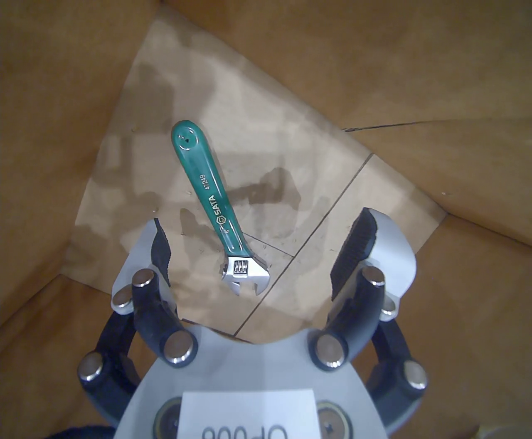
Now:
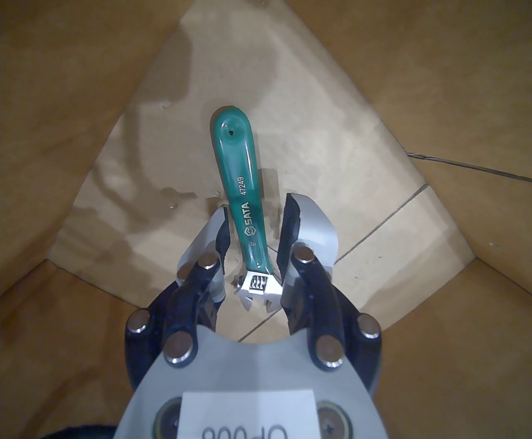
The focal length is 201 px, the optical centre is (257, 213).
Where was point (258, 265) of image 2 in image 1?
[235, 250]
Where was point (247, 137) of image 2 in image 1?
[201, 142]
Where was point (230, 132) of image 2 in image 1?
[186, 140]
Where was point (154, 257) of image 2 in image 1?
hidden
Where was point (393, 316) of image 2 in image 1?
hidden
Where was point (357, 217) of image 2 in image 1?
[316, 193]
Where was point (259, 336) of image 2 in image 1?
[257, 322]
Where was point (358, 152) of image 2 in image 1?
[300, 136]
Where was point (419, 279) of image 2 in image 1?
hidden
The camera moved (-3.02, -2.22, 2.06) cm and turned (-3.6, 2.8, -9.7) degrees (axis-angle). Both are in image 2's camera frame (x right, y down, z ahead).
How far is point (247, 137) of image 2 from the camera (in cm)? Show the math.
In image 1: (201, 142)
Lens distortion: small
Corrected for the turn = (201, 142) rotated by (3.6, -2.8, 9.7) degrees = (203, 117)
Disparity in x = 203 - 247 = -44 px
Pixels from centre = 203 - 257 = -54 px
Depth = (focal length * move right - pixels from centre * move ahead) / disparity = (201 * (-3.02) - (-54) * 2.06) / (-44) = (-607.02 - (-111.24)) / (-44) = -495.78 / (-44) = 11.3 cm
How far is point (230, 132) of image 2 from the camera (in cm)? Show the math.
In image 1: (186, 140)
Lens distortion: small
Corrected for the turn = (186, 140) rotated by (3.6, -2.8, 9.7) degrees = (188, 112)
Disparity in x = 188 - 230 = -42 px
Pixels from centre = 188 - 257 = -69 px
Depth = (focal length * move right - pixels from centre * move ahead) / disparity = (201 * (-3.02) - (-69) * 2.06) / (-42) = (-607.02 - (-142.14)) / (-42) = -464.88 / (-42) = 11.1 cm
